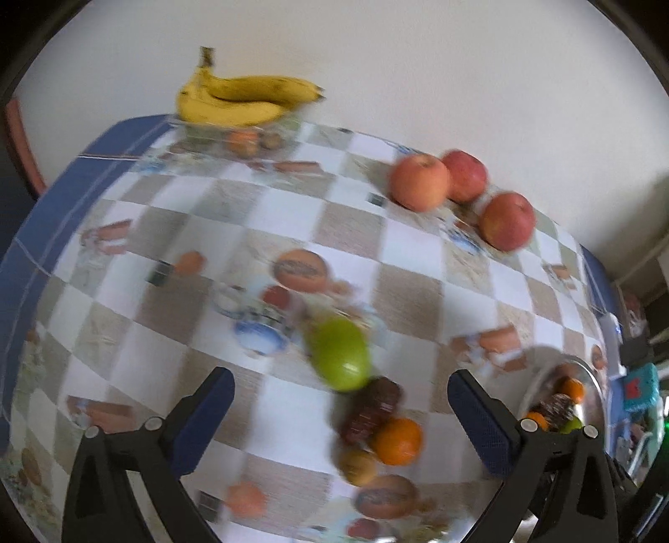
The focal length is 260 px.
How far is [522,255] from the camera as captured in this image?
29.6 cm

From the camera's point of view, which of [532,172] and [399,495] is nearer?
[399,495]

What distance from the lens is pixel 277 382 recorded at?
0.178 meters

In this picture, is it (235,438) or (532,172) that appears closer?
(235,438)

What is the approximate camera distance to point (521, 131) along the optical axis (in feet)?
0.873

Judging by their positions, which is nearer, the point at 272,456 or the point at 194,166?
the point at 272,456

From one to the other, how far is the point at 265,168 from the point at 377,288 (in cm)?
19.9

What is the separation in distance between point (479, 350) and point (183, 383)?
10.17 inches

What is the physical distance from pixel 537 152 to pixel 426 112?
0.667ft

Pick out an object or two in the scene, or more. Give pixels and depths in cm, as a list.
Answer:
- green fruit (341, 357): 16.1 cm
- small yellow fruit (356, 466): 14.0 cm
- dark brown fruit (370, 412): 15.4 cm

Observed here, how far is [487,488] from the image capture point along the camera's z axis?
6.06 inches

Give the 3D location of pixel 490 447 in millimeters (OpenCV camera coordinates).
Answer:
(51, 52, 63)

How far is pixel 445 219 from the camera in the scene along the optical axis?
0.957 ft

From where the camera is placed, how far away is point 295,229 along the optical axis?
23.8 cm

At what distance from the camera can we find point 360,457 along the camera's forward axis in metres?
0.143

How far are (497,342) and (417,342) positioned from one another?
9.3cm

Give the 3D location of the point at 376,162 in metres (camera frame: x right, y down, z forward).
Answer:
(0.053, -0.183, 0.323)

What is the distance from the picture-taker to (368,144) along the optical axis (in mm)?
342
